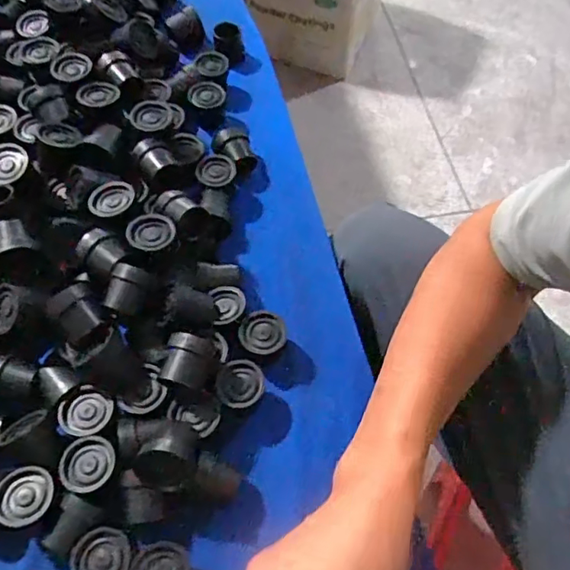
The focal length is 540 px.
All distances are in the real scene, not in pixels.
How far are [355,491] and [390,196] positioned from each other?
45.61 inches

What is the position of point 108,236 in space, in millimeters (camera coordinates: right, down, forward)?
(-129, -35, 404)

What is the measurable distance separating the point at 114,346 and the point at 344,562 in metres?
0.209

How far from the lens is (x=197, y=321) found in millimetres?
406

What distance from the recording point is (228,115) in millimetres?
537

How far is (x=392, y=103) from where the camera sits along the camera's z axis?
60.69 inches

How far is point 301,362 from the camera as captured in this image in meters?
0.427

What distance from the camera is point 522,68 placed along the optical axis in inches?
63.95

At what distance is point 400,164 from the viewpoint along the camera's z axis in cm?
143.4

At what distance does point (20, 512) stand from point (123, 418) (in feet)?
0.259

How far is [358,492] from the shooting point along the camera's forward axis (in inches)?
12.61

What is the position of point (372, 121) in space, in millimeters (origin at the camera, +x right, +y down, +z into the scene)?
(248, -461, 1510)

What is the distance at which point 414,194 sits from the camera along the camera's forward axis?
1374 mm

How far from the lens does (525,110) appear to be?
1.593m

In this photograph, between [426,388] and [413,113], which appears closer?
[426,388]

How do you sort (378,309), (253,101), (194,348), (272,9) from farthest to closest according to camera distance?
(272,9) → (253,101) → (378,309) → (194,348)

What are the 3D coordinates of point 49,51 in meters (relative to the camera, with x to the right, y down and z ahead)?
(-0.207, -0.207, 0.490)

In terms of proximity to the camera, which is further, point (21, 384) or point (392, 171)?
point (392, 171)

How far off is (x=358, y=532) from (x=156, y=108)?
367mm

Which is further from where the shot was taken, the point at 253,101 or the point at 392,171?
the point at 392,171

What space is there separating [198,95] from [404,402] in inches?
13.63

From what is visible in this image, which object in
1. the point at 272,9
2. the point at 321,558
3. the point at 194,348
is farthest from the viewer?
the point at 272,9

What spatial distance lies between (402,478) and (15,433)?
0.255 m
